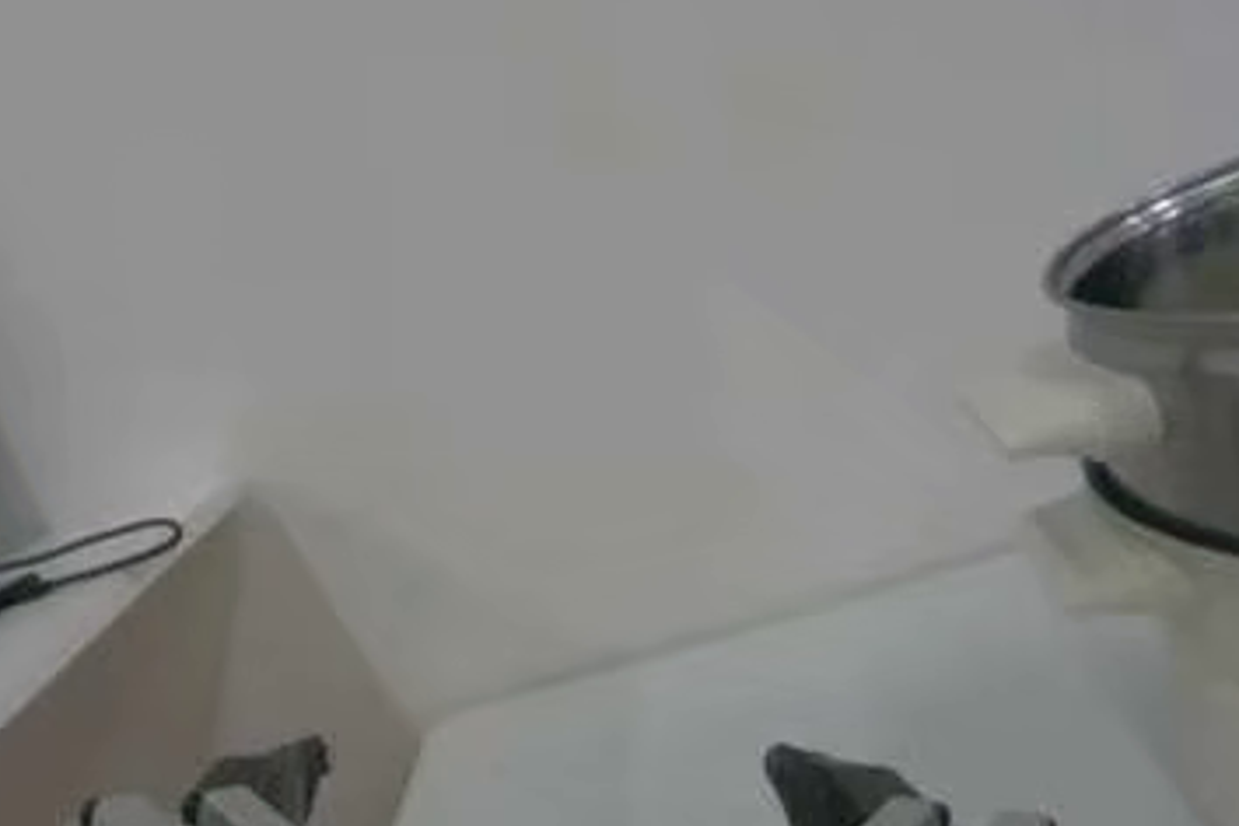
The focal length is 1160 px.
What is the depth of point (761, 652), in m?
0.693
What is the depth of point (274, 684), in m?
0.792
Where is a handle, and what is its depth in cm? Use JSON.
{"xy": [1058, 411], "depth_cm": 36.4}
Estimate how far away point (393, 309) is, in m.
0.711
